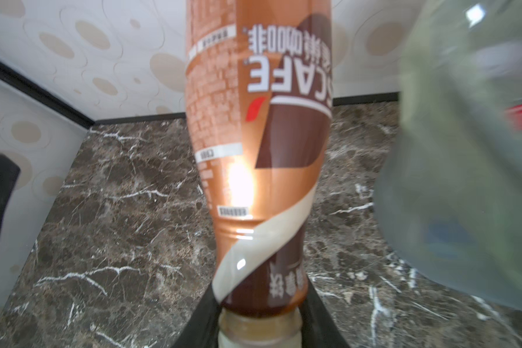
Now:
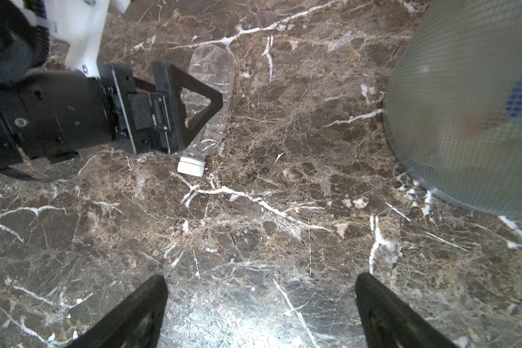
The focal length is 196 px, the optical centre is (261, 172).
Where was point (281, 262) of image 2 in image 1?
hidden
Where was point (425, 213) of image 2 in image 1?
[411, 286]
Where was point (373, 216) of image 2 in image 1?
[372, 287]
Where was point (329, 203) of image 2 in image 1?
[337, 274]
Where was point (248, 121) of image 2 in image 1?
hidden
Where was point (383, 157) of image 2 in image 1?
[376, 239]
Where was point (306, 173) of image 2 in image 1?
[319, 250]
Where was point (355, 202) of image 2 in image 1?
[357, 274]
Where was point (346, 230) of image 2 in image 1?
[351, 297]
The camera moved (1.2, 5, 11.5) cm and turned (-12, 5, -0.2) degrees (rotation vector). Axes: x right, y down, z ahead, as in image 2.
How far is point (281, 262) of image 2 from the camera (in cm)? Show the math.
Match in image 1: hidden, so can't triangulate
Depth by eye ≈ 23.3 cm
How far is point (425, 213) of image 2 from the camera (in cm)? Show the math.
Match in image 1: (411, 286)
Lens distortion: small, but non-square pixels can throw off triangulation
Depth by eye ≈ 21.5 cm
